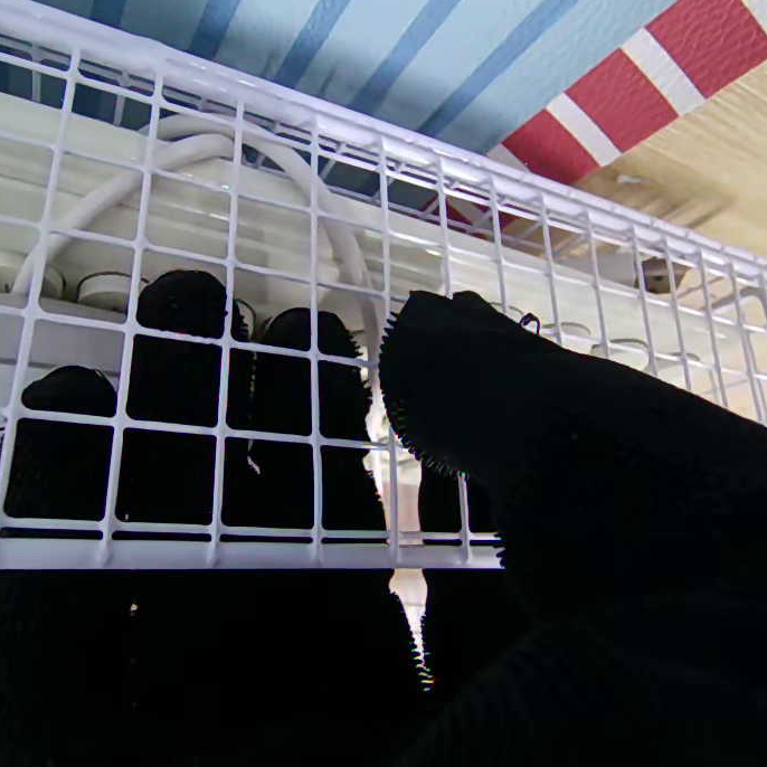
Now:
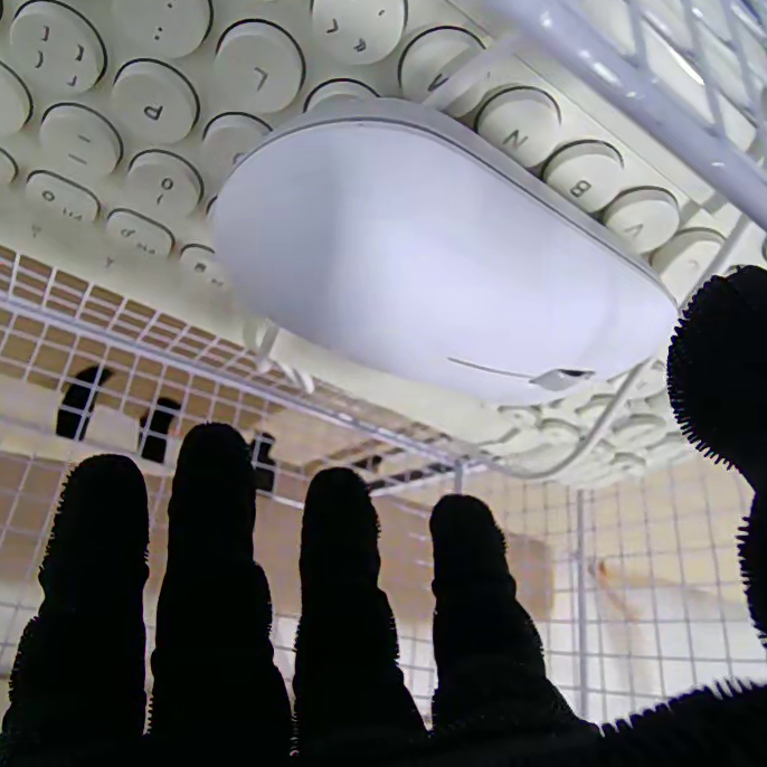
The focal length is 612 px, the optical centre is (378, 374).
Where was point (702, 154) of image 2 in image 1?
moved
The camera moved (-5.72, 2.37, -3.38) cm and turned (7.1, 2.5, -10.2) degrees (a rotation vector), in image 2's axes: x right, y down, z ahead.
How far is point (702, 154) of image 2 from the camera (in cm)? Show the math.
Match in image 1: it moved, so can't triangulate
Depth by eye ~ 6.0 cm
